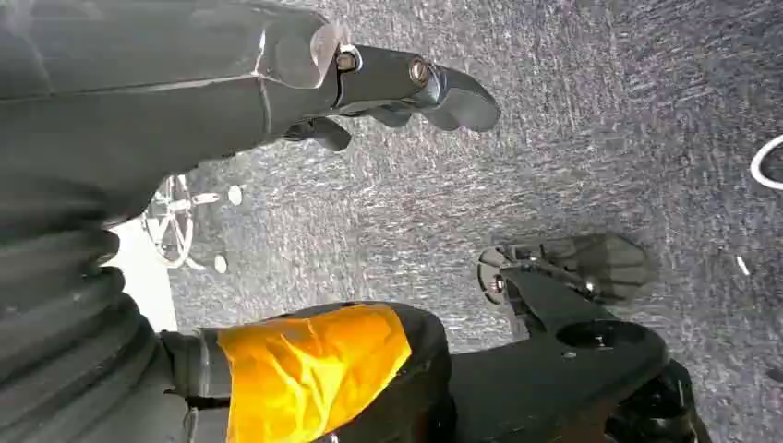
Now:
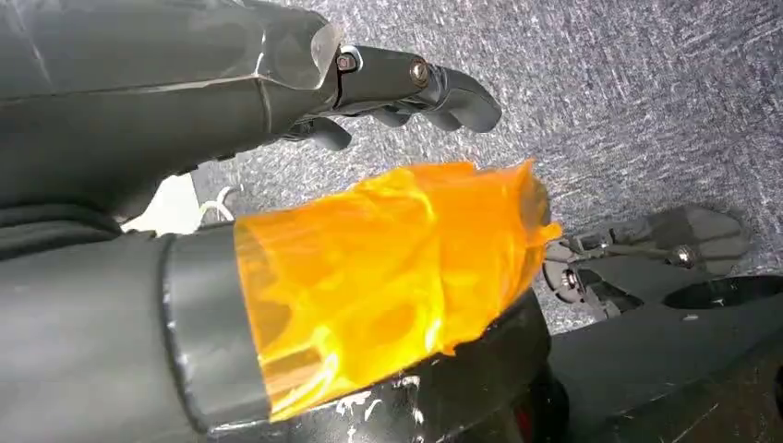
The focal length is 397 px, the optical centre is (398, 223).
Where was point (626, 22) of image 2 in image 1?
[586, 57]
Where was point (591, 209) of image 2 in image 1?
[529, 222]
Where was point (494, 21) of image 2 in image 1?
[470, 27]
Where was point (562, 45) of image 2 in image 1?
[528, 65]
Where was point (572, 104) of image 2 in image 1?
[527, 123]
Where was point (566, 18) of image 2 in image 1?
[536, 41]
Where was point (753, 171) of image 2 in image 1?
[665, 213]
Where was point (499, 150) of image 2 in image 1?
[456, 153]
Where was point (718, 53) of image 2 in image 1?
[656, 103]
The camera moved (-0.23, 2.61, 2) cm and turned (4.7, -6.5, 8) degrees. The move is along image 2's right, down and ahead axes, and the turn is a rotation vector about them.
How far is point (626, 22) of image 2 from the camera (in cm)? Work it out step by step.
Match in image 1: (586, 57)
Lens distortion: small
Without the rotation = (586, 57) rotated by (-4.7, 6.5, -8) degrees = (613, 58)
Parallax in y = 58 - 22 = 36 px
Pixels from centre = 58 - 223 = -165 px
Depth = (focal length · move down - pixels from centre · move ahead) / parallax = (397 · 2.61 - (-165) · 2) / 36 = (1036.17 - (-330)) / 36 = 1366.17 / 36 = 37.9 cm
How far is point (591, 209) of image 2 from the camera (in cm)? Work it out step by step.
Match in image 1: (529, 222)
Lens distortion: small
Without the rotation = (529, 222) rotated by (-4.7, 6.5, -8) degrees = (582, 233)
Parallax in y = 233 - 209 = 24 px
Pixels from centre = 233 - 223 = 10 px
Depth = (focal length · move down - pixels from centre · move ahead) / parallax = (397 · 2.61 - 10 · 2) / 24 = (1036.17 - 20) / 24 = 1016.17 / 24 = 42.3 cm
